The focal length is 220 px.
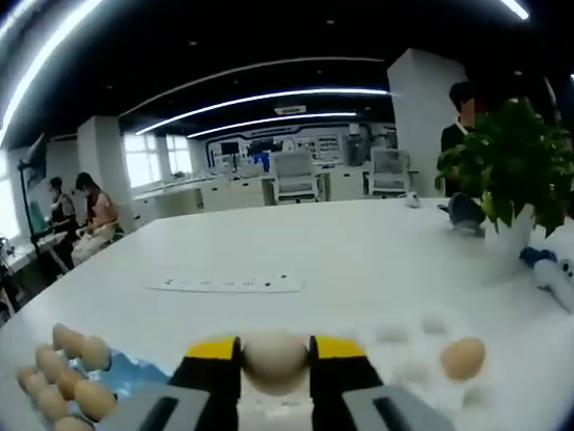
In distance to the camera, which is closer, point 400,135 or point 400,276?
point 400,276

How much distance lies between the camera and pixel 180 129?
17.853ft

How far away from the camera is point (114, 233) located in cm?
174.9

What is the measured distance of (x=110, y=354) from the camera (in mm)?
140

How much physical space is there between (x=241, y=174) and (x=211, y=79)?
216.9cm

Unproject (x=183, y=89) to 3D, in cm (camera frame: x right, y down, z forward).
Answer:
(-191.5, -245.2, 330.8)

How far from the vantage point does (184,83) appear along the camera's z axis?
3.033 metres

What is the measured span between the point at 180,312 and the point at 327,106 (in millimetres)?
6079

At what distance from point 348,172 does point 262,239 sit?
6.708ft

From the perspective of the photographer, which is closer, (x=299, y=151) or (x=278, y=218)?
(x=278, y=218)

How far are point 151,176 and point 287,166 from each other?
4.385 meters

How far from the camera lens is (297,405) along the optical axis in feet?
0.406

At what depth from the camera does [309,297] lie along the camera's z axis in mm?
294

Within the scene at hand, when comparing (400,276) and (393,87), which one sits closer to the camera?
(400,276)

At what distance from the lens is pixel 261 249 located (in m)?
0.482

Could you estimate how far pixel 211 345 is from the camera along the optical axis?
3.21 inches

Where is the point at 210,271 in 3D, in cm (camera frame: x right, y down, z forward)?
(-15.0, 10.8, 39.6)

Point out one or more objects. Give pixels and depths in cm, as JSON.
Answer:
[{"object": "egg tray", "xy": [125, 375], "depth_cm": 13.1}]
